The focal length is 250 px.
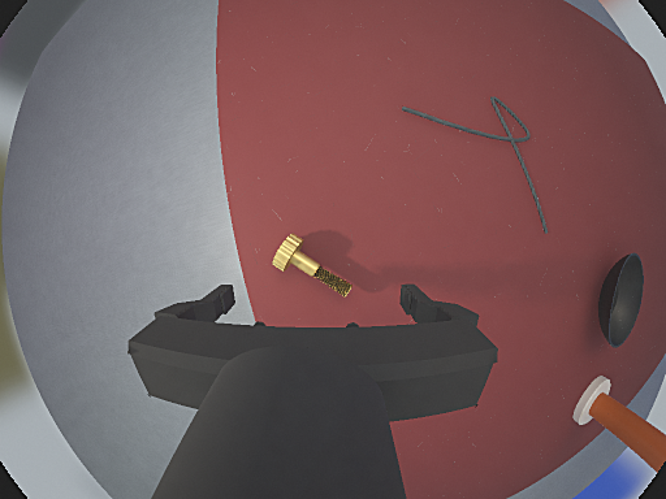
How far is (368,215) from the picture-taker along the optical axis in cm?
19.5

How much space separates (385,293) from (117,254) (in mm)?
1272

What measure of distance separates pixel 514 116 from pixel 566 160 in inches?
3.63

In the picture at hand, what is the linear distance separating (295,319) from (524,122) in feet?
1.017

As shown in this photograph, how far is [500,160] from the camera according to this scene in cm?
18.7

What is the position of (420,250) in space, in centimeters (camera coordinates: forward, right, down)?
(19.5, 7.3, 0.1)

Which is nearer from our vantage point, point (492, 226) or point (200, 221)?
point (492, 226)

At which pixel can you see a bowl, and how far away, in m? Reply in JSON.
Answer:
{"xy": [605, 298], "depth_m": 0.160}

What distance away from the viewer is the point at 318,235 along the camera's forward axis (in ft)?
0.649

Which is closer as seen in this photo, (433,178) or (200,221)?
(433,178)

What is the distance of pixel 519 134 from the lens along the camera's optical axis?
18.4 centimetres

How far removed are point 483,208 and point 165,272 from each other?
1069 mm

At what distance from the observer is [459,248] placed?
19.3 centimetres

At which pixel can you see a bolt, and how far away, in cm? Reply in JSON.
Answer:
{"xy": [307, 264], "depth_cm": 17.9}

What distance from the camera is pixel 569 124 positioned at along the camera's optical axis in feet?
0.583

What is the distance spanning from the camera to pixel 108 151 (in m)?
0.845

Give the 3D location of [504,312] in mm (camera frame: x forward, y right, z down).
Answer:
(194, 167, 62)

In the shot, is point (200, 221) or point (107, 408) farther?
point (107, 408)

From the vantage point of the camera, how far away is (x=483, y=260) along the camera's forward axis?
19.3cm
